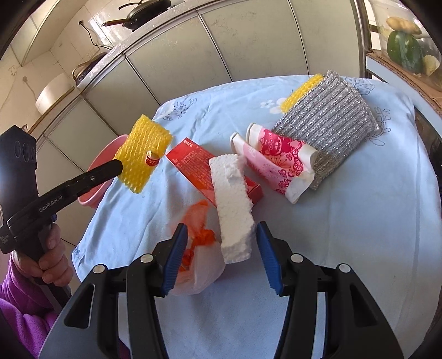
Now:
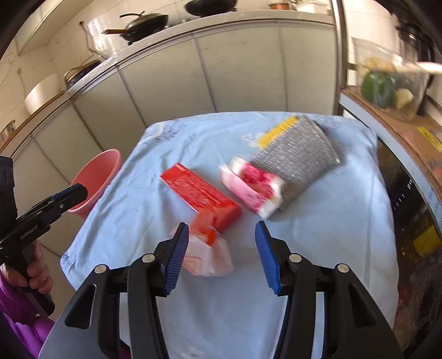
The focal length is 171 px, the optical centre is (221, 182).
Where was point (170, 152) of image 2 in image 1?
[180, 128]
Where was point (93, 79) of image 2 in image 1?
[101, 71]
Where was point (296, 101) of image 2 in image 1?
[319, 70]
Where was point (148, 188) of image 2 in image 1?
[155, 170]
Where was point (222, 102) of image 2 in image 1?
[240, 76]
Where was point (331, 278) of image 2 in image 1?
on the gripper
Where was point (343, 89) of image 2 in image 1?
[368, 52]
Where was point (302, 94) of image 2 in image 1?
[324, 64]
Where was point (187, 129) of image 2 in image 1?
[199, 103]
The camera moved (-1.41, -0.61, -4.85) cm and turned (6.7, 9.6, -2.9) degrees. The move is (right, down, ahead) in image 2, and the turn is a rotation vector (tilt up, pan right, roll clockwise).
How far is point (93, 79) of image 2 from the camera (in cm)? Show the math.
Same point in image 1: (101, 71)
Lens distortion: too large to triangulate
Estimated depth ~ 57.8 cm
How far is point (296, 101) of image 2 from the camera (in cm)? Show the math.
Same point in image 1: (319, 70)
Lens distortion: too large to triangulate
Estimated depth ~ 81.3 cm
